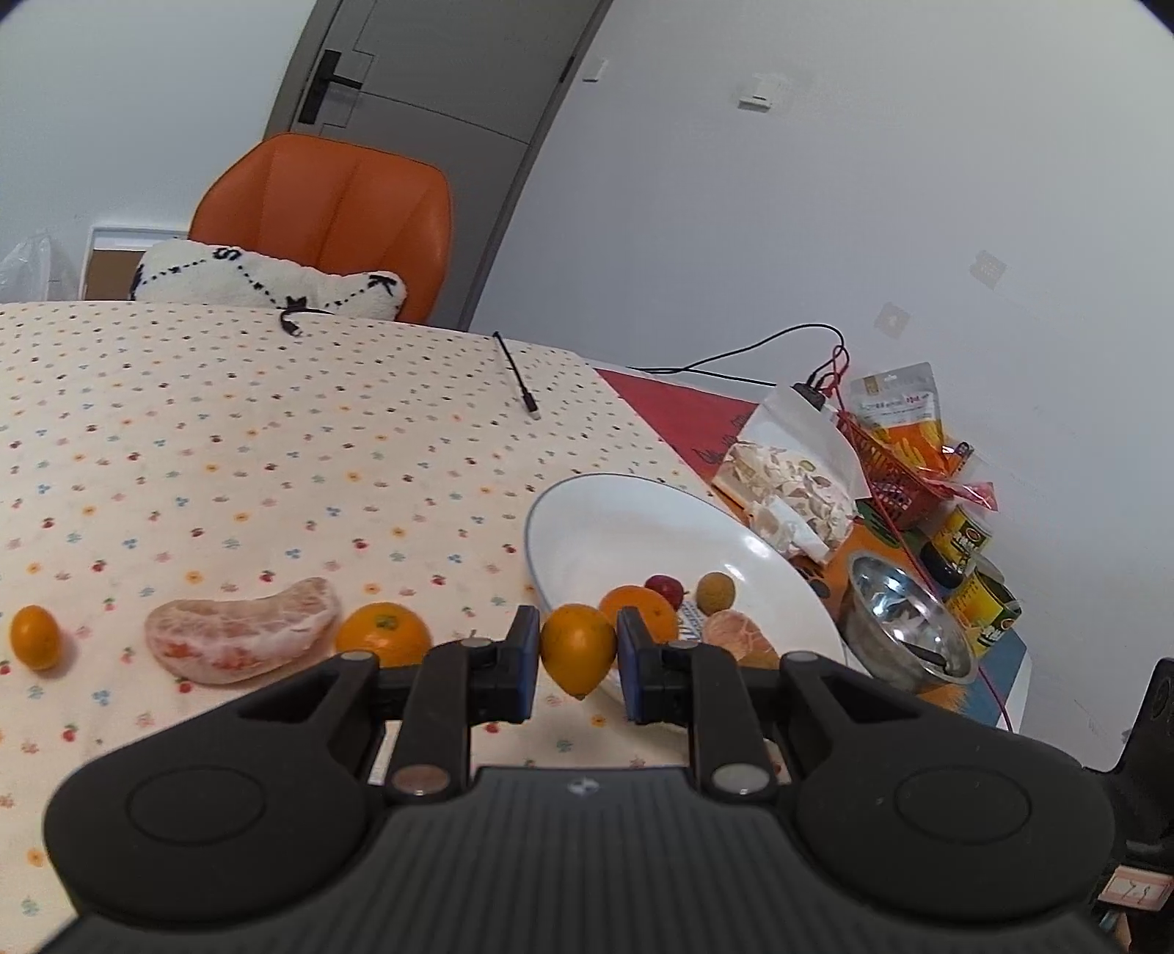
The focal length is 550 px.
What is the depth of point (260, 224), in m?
0.745
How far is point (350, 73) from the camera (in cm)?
112.5
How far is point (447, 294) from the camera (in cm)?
181.5
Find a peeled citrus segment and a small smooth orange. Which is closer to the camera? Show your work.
Peeled citrus segment: pixel (205, 641), depth ≈ 16.2 cm
Small smooth orange: pixel (577, 641), depth ≈ 13.7 cm
Compare the depths: 13.7 < 16.2
Closer: small smooth orange
